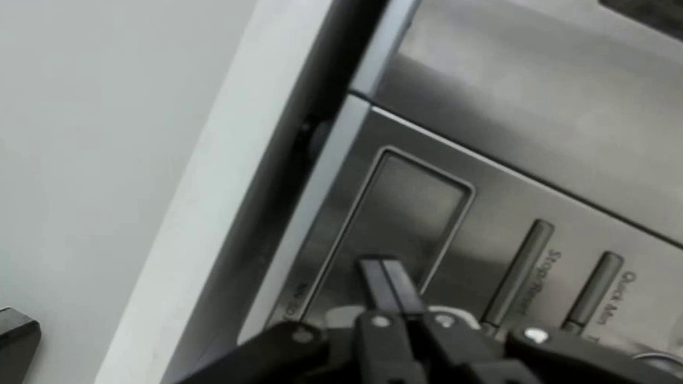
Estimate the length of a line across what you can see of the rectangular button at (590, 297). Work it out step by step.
Physical span ≈ 2.3 cm
Edge pixels: (576, 323), (616, 254)
Span in pixels = √((616 − 576)² + (323 − 254)²) = 80 px
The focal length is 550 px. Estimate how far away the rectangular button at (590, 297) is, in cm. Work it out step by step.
Depth = focal length × physical span / span in pixels = 550 × 2.3 / 80 = 15.8 cm
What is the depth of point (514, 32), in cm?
15.9
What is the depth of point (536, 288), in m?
0.165
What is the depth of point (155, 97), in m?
0.522
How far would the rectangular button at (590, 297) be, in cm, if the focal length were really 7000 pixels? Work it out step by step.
Depth = focal length × physical span / span in pixels = 7000 × 2.3 / 80 = 201.2 cm
